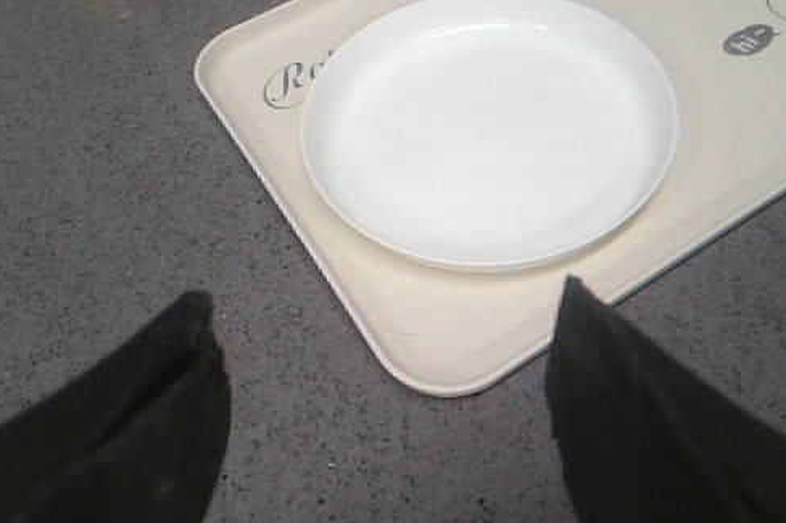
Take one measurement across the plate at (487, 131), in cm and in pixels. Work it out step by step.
True size ~ 18.2 cm
Edge pixels: (301, 130), (677, 130)
Apparent size = 677 - 301 = 376 px
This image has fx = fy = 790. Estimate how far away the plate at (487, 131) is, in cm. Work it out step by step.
Distance = focal length * true size / apparent size = 790 * 18.2 / 376 = 38.2 cm
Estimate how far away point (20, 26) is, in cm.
51.7
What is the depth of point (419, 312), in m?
0.346
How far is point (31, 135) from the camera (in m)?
0.448
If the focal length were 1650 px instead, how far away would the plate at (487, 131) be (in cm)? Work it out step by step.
Distance = focal length * true size / apparent size = 1650 * 18.2 / 376 = 79.9 cm
